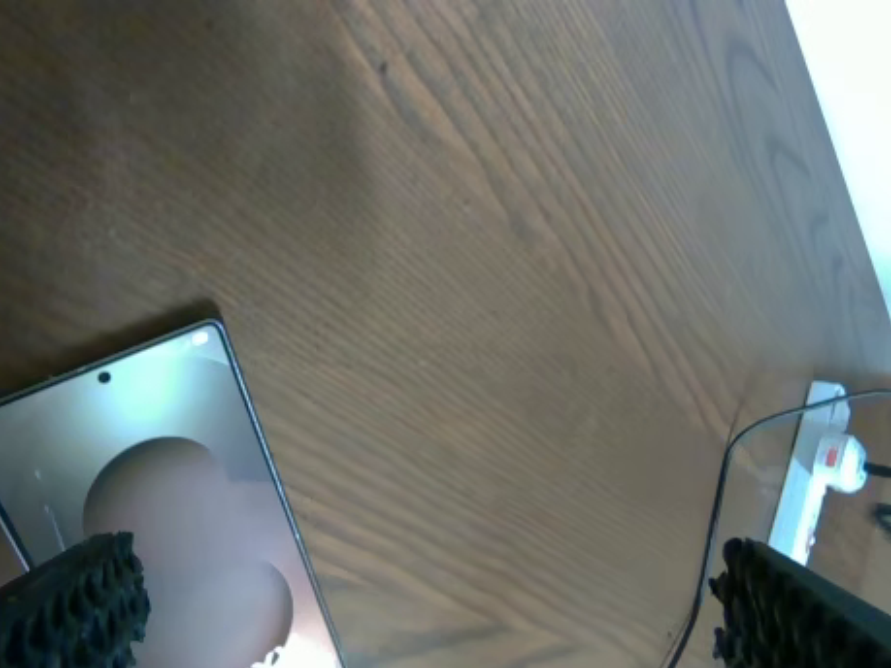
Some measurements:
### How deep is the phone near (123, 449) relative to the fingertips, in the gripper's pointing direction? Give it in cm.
8.6cm more.

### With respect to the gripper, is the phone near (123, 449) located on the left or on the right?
My answer: left.

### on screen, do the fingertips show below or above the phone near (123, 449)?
The fingertips appear below the phone near (123, 449) in the photo.

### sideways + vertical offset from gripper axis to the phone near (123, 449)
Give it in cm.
You'd move 9.7cm left and 3.8cm down.

